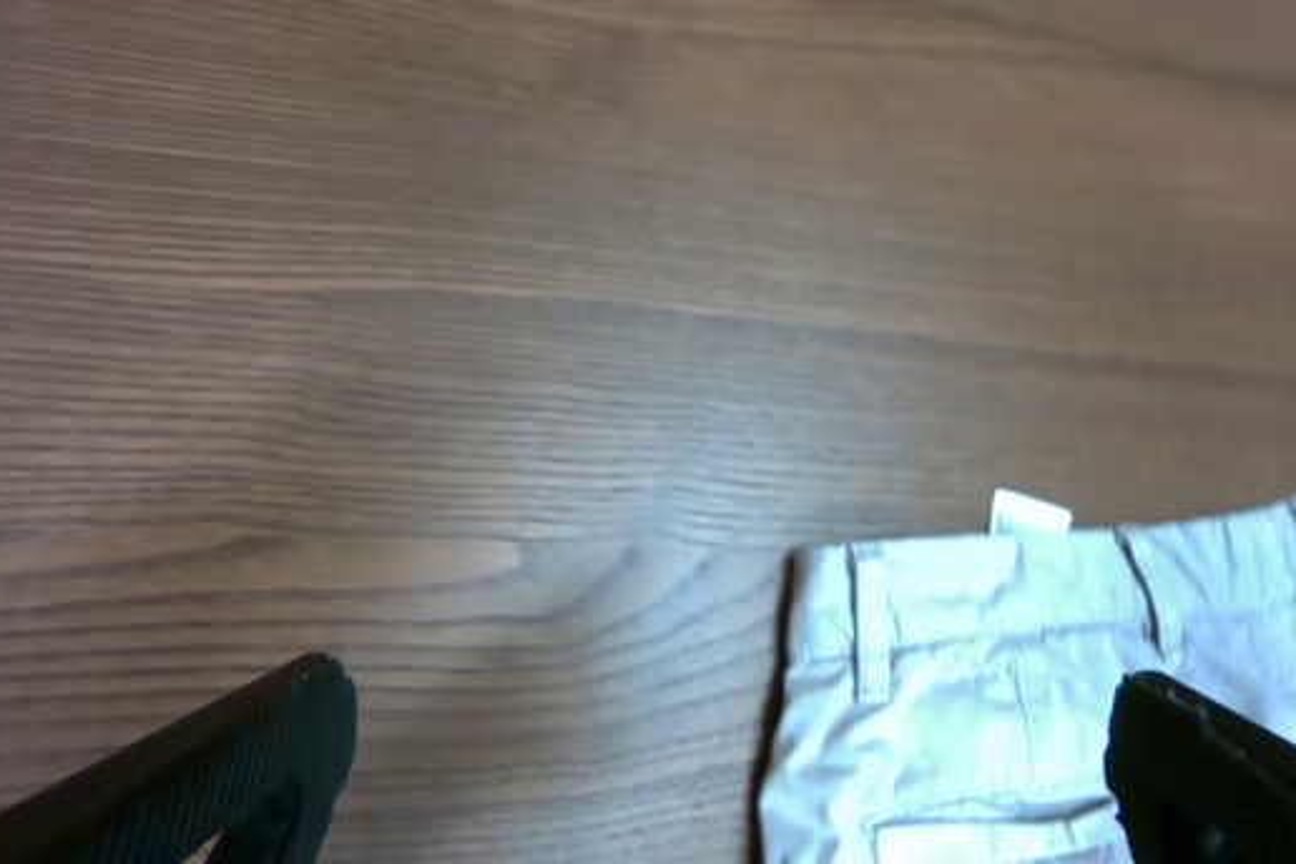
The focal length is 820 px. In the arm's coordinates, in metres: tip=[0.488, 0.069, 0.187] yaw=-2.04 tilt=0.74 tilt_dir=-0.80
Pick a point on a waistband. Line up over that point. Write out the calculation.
Waistband: pixel (910, 591)
Spot straight below the gripper: (566, 642)
Gap right in the picture ≈ 0.130 m
Gap up in the picture ≈ 0.019 m
Picture right, in the arm's axes = (cos(yaw), sin(yaw)) = (cos(-2.04), sin(-2.04)) = (-0.452, -0.892)
Picture up, in the arm's axes = (-sin(yaw), cos(yaw)) = (0.892, -0.452)
Move = gap right · picture right + gap up · picture up = 0.130 · (-0.452, -0.892) + 0.019 · (0.892, -0.452) = (-0.042, -0.125) m
New position = tip + move = (0.488, 0.069) + (-0.042, -0.125) = (0.446, -0.056) m
Distance to move = √((-0.042)² + (-0.125)²) = 0.132 m
Lined up before the move (within 0.02 m)? 0.132 ≥ 0.02, so no
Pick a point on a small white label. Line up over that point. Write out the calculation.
Small white label: pixel (1020, 513)
Spot straight below the gripper: (566, 642)
Gap right in the picture ≈ 0.182 m
Gap up in the picture ≈ 0.052 m
Picture right, in the arm's axes = (cos(yaw), sin(yaw)) = (cos(-2.04), sin(-2.04)) = (-0.452, -0.892)
Picture up, in the arm's axes = (-sin(yaw), cos(yaw)) = (0.892, -0.452)
Move = gap right · picture right + gap up · picture up = 0.182 · (-0.452, -0.892) + 0.052 · (0.892, -0.452) = (-0.036, -0.186) m
New position = tip + move = (0.488, 0.069) + (-0.036, -0.186) = (0.452, -0.117) m
Distance to move = √((-0.036)² + (-0.186)²) = 0.189 m
Lined up before the move (within 0.02 m)? 0.189 ≥ 0.02, so no
